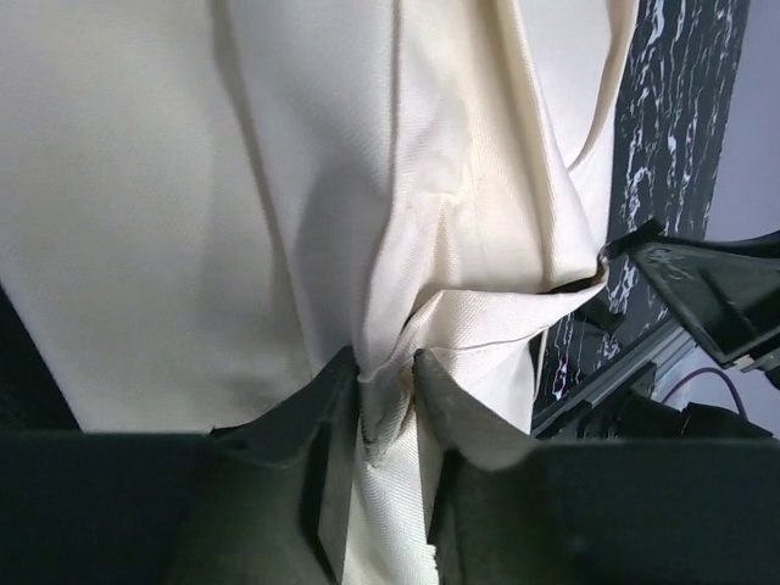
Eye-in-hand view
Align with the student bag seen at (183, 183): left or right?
Left.
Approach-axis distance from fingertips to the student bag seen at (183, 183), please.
0.049 m.
